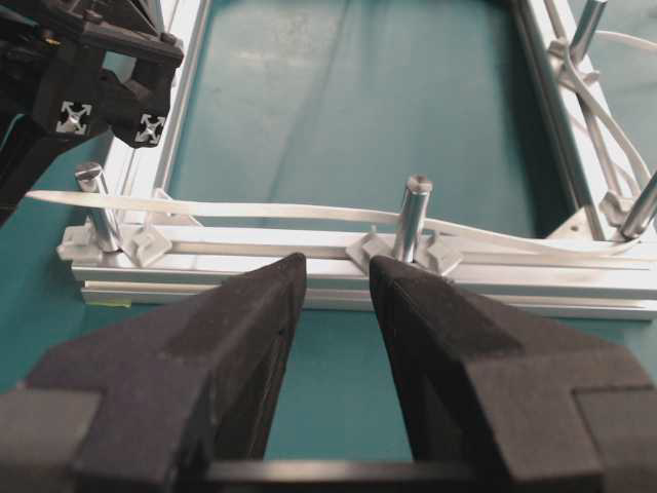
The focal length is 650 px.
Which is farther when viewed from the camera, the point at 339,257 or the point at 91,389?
the point at 339,257

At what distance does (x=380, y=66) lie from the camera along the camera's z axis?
48.2 centimetres

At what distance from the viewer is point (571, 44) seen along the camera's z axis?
1.417 ft

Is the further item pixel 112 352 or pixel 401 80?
pixel 401 80

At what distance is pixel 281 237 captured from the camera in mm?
343

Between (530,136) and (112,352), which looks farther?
(530,136)

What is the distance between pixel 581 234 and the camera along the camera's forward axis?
0.36 metres

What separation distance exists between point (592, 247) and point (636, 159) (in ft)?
0.30

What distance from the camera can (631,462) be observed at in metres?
0.06

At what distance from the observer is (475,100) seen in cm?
46.2

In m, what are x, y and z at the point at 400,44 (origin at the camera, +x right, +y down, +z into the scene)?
(0.064, -0.152, 0.500)

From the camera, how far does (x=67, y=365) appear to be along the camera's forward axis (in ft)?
0.24

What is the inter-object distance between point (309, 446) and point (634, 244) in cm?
20.3

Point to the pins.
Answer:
(414, 217)

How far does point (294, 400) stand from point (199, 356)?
0.805ft

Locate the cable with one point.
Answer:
(258,211)

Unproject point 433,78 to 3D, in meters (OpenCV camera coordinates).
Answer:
(0.085, -0.119, 0.475)

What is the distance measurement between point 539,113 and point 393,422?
25.7cm

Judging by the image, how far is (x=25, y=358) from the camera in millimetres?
321
